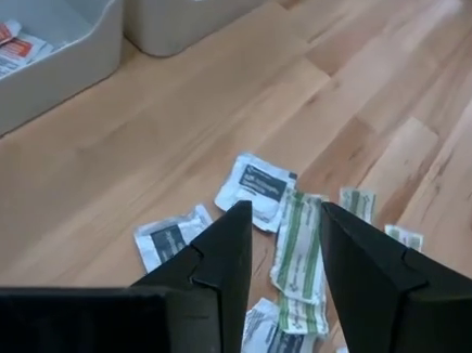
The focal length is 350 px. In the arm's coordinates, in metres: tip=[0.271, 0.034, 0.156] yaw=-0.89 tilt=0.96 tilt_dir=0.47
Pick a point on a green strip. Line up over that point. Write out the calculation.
Green strip: at (293, 229)
Going straight down, the gripper lands at: (203, 310)
Gap right in the picture ≈ 0.063 m
Gap up in the picture ≈ 0.060 m
Picture right, in the arm's axes = (cos(yaw), sin(yaw)) = (cos(-0.89), sin(-0.89)) = (0.629, -0.777)
Picture up, in the arm's axes = (-sin(yaw), cos(yaw)) = (0.777, 0.629)
Move = gap right × picture right + gap up × picture up = 0.063 × (0.629, -0.777) + 0.060 × (0.777, 0.629) = (0.086, -0.011) m
Target = tip + move = (0.271, 0.034) + (0.086, -0.011) = (0.357, 0.023) m
Length of the move = √(0.086² + (-0.011)²) = 0.087 m
Lined up already (within 0.02 m)? 0.087 ≥ 0.02, so no
